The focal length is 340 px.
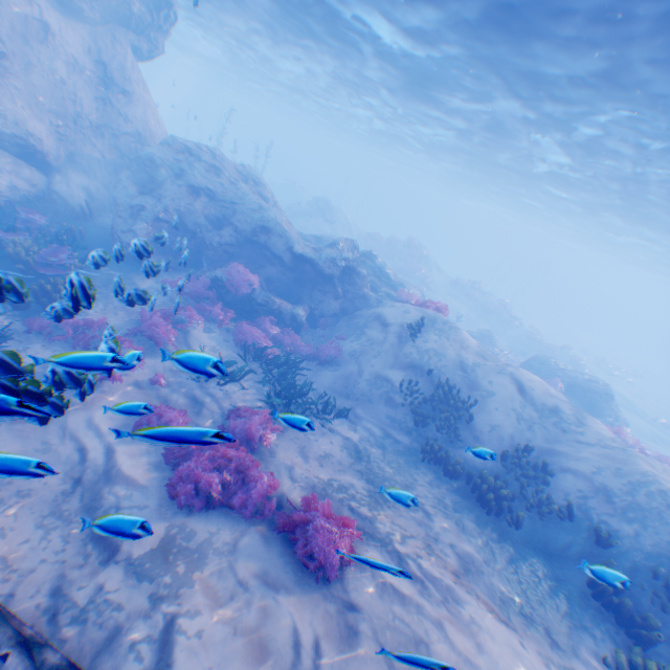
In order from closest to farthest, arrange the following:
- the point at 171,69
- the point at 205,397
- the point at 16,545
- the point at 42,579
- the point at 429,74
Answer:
the point at 42,579
the point at 16,545
the point at 205,397
the point at 429,74
the point at 171,69

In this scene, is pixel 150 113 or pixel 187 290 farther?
pixel 150 113

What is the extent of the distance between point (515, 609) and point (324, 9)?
2166cm

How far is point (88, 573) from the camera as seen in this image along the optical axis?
4.91 metres

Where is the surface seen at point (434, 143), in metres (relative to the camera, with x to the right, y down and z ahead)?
(8.97, -17.15, 30.06)

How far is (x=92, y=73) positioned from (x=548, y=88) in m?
19.3

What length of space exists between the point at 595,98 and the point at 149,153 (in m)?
18.2

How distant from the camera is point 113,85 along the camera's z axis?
15.6 metres

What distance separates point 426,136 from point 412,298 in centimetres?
1963

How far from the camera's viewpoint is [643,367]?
52594 mm

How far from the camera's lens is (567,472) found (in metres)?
9.36

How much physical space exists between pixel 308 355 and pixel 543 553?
9.39m

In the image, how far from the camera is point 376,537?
6.56 metres

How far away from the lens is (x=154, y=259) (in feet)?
43.4

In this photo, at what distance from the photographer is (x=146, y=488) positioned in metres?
6.50

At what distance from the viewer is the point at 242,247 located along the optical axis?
15.1 meters

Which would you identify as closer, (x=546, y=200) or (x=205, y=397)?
(x=205, y=397)

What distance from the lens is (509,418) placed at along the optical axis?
10961 millimetres

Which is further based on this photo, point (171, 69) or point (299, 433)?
point (171, 69)

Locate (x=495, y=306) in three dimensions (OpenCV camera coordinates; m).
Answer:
(16.16, -2.90, 33.69)

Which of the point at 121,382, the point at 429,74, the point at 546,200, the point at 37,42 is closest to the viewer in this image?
the point at 121,382

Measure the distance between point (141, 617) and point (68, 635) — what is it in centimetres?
80

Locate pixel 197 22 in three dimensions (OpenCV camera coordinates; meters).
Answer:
(-10.38, -23.55, 25.25)
